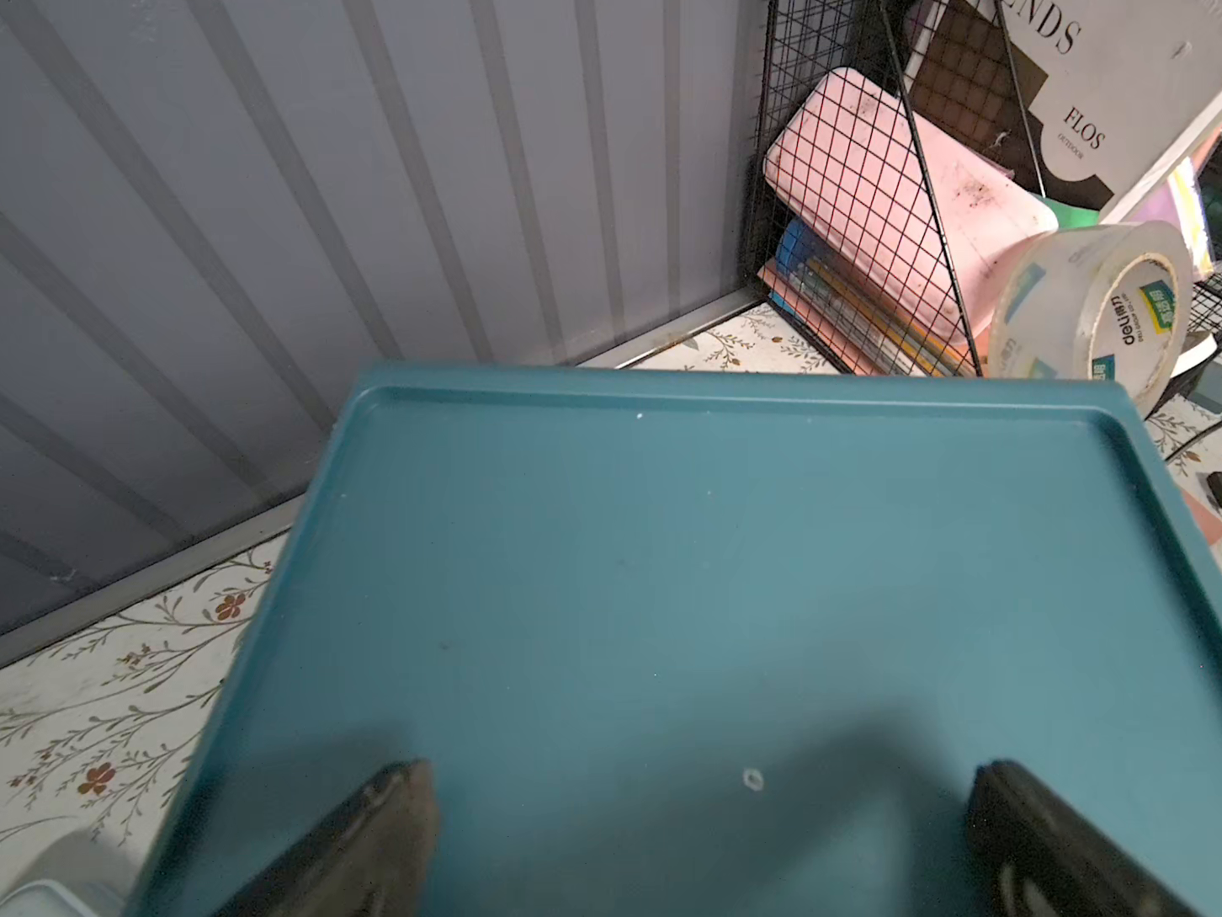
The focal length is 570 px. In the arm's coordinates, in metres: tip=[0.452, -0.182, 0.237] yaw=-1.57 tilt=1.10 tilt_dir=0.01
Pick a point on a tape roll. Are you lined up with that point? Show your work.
Tape roll: pixel (1091, 290)
Spot straight below the gripper: (694, 793)
Offset right in the picture ≈ 0.201 m
Offset up in the picture ≈ 0.223 m
Picture right, in the arm's axes = (cos(yaw), sin(yaw)) = (cos(-1.57), sin(-1.57)) = (0.001, -1.000)
Picture up, in the arm's axes = (-sin(yaw), cos(yaw)) = (1.000, 0.001)
Move = offset right · picture right + offset up · picture up = 0.201 · (0.001, -1.000) + 0.223 · (1.000, 0.001) = (0.223, -0.201) m
Goal = tip + move = (0.452, -0.182) + (0.223, -0.201) = (0.675, -0.383) m
Distance to move = √(0.223² + (-0.201)²) = 0.300 m
Lined up (within 0.02 m)? 0.300 ≥ 0.02, so no
